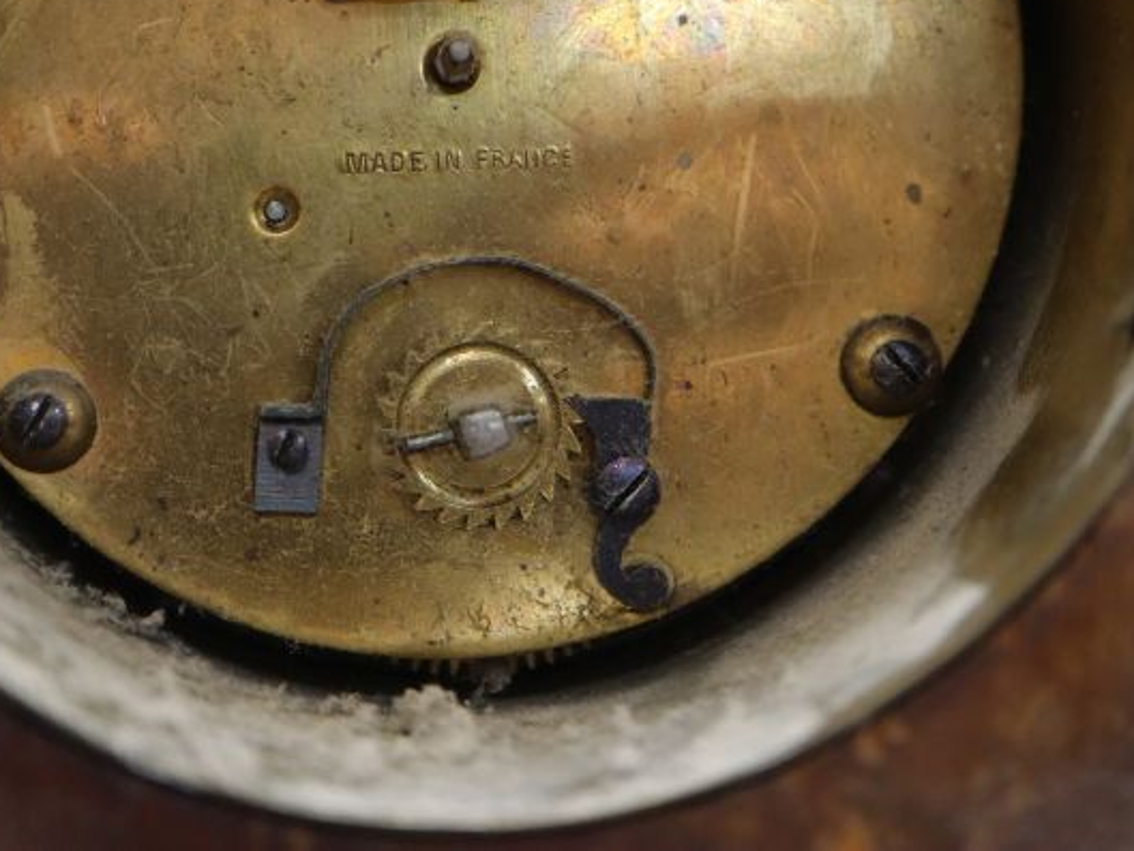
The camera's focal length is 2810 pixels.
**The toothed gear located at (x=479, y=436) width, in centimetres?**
1.4 cm

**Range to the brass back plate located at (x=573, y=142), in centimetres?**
20.3 cm

